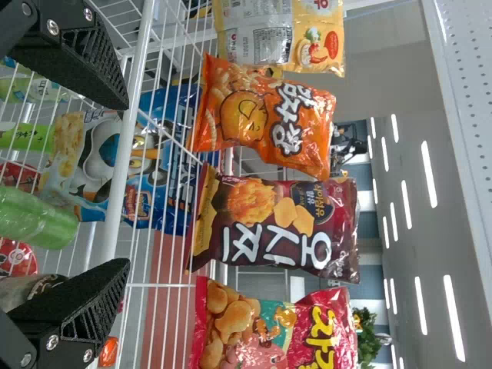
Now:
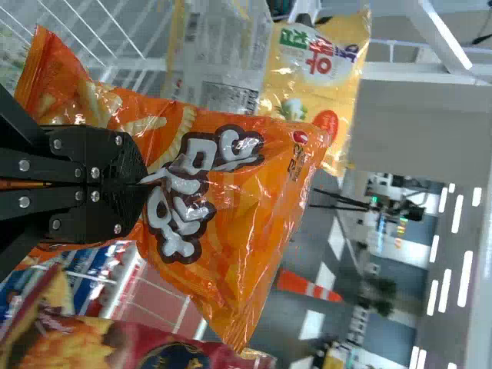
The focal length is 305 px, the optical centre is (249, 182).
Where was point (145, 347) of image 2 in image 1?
[287, 183]
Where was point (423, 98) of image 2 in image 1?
hidden
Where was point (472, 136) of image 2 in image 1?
[385, 73]
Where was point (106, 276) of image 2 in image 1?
hidden
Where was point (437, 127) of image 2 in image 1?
[358, 73]
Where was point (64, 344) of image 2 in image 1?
[247, 188]
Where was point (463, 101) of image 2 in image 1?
[372, 46]
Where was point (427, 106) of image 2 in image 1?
[347, 57]
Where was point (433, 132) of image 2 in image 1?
[356, 78]
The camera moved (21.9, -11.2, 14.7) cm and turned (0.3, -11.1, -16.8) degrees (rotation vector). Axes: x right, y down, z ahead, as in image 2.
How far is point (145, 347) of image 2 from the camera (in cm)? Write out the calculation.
In image 1: (287, 183)
Lens distortion: small
Corrected for the turn = (287, 183) rotated by (-0.3, 11.1, 16.8) degrees = (346, 205)
Shift in x = 346 - 145 = 201 px
Pixels from centre = 346 - 249 = 97 px
Depth = (focal length × move right - pixels from centre × move ahead) / shift = (305 × 21.9 - 97 × 14.7) / 201 = (6679.5 - 1425.9) / 201 = 5253.6 / 201 = 26.1 cm
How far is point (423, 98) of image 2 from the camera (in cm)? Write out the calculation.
In image 1: hidden, so can't triangulate
Depth by eye ≈ 145.2 cm
